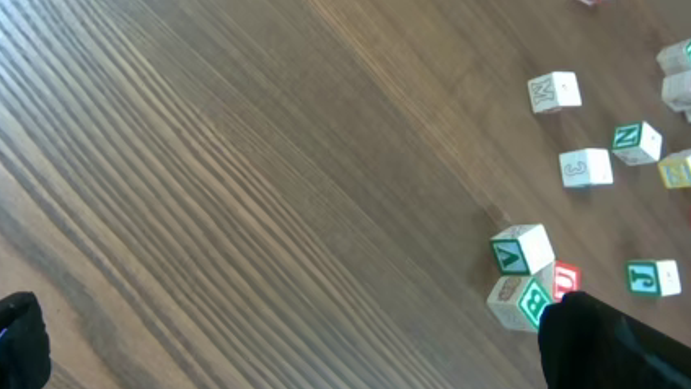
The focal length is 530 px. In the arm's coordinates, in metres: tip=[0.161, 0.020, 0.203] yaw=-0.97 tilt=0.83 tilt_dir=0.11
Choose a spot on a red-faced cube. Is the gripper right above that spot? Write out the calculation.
Red-faced cube: at (559, 277)
Going straight down, the gripper lands at: (115, 285)
Gap right in the picture ≈ 0.317 m
Gap up in the picture ≈ 0.004 m
Picture right, in the arm's axes = (cos(yaw), sin(yaw)) = (cos(-0.97), sin(-0.97)) = (0.565, -0.825)
Picture up, in the arm's axes = (-sin(yaw), cos(yaw)) = (0.825, 0.565)
Move = gap right × picture right + gap up × picture up = 0.317 × (0.565, -0.825) + 0.004 × (0.825, 0.565) = (0.182, -0.259) m
New position = tip + move = (0.161, 0.020) + (0.182, -0.259) = (0.343, -0.239) m
Length of the move = √(0.182² + (-0.259)²) = 0.317 m
Lined up (within 0.02 m)? 0.317 ≥ 0.02, so no
